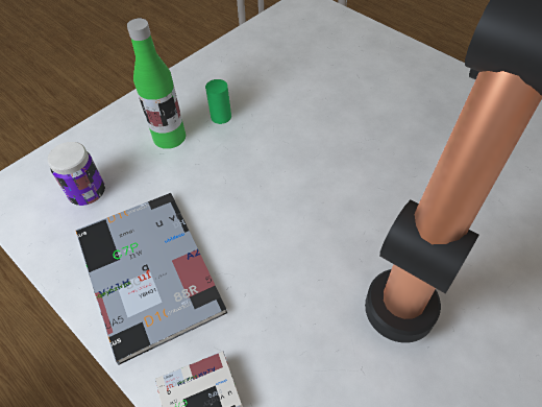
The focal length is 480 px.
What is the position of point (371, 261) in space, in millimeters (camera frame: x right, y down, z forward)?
(151, 87, 714)

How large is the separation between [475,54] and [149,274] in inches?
20.17

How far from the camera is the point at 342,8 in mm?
1108

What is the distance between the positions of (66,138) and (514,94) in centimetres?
75.9

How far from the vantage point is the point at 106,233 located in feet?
2.43

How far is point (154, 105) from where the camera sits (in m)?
0.78

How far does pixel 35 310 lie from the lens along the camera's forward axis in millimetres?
1421

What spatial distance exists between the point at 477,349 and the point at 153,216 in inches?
19.91

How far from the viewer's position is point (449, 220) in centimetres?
47.3

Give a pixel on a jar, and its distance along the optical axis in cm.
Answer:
[76,173], 73.2 cm

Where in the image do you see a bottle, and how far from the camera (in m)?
[155,89], 0.754 m

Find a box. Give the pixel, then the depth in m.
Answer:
[198, 396], 0.583 m

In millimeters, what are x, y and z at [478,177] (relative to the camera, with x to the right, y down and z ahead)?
(193, -24, 441)

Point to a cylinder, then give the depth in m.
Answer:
[218,101], 0.851 m

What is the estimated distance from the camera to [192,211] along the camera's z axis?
77.9cm

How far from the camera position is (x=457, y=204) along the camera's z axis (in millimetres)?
461

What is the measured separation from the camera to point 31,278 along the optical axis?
0.72 metres

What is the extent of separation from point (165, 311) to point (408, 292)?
0.33 meters
